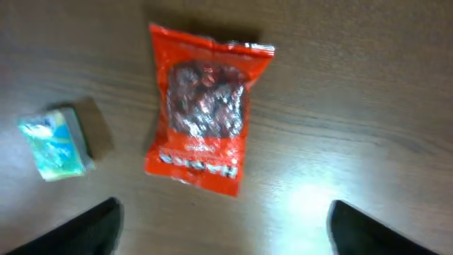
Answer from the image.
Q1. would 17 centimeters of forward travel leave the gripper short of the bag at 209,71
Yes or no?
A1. no

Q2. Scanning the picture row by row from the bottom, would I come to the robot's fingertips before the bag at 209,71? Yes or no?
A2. Yes.

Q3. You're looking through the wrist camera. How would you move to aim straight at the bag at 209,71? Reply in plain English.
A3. The in-plane displacement between the gripper axis and the bag at 209,71 amounts to 1.4 centimeters left and 3.0 centimeters up.

